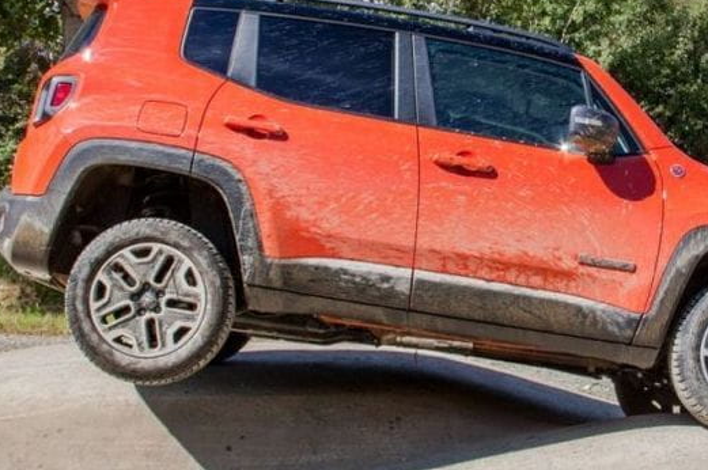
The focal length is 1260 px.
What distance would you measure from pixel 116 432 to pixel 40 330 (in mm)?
5890

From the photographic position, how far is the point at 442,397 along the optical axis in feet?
25.4

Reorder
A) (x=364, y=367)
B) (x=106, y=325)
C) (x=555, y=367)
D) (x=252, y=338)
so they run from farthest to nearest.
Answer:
(x=252, y=338) → (x=364, y=367) → (x=555, y=367) → (x=106, y=325)

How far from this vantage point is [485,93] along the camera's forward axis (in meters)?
5.95

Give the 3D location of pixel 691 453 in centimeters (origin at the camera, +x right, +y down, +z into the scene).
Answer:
(151, 98, 556)

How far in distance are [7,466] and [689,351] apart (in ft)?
11.3

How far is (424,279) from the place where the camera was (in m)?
5.70

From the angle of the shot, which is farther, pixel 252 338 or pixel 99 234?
pixel 252 338

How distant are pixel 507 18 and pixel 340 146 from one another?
13257 mm

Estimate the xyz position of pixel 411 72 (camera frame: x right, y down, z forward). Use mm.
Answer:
(269, -767, 5918)

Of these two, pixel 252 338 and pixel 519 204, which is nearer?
pixel 519 204

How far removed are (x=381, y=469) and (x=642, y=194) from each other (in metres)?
2.04

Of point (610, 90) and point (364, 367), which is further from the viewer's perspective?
point (364, 367)

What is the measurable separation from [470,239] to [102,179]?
5.60ft

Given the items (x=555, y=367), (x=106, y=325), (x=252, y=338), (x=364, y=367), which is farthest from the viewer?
(x=252, y=338)

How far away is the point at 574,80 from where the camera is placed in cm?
609

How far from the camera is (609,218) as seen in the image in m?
5.82

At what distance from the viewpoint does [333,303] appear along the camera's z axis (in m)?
5.68

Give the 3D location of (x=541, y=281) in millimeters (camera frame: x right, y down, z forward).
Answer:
(865, 218, 5754)

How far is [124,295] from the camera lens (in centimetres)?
559

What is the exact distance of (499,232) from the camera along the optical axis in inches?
225

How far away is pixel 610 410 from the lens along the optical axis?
8526 mm

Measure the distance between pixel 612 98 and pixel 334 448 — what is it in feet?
8.10
